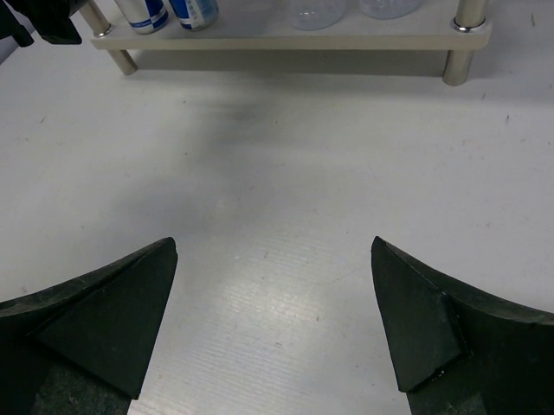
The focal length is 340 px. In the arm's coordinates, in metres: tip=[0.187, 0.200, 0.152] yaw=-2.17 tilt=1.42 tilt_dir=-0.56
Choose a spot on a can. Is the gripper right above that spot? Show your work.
Can: pixel (147, 16)
Spot straight below the gripper: (324, 322)
Error right in the image: about -0.191 m
Error up in the image: about 0.363 m
Image right, in the arm's axes = (cos(yaw), sin(yaw)) = (cos(-2.17), sin(-2.17)) = (-0.564, -0.826)
Image up, in the arm's axes = (-sin(yaw), cos(yaw)) = (0.826, -0.564)
Move = error right * image right + error up * image up = -0.191 * (-0.564, -0.826) + 0.363 * (0.826, -0.564) = (0.408, -0.047) m
Target = tip + move = (0.187, 0.200) + (0.408, -0.047) = (0.595, 0.153) m
Length of the move = sqrt(0.408^2 + (-0.047)^2) = 0.411 m
Lined up (within 0.02 m)? 0.411 >= 0.02, so no
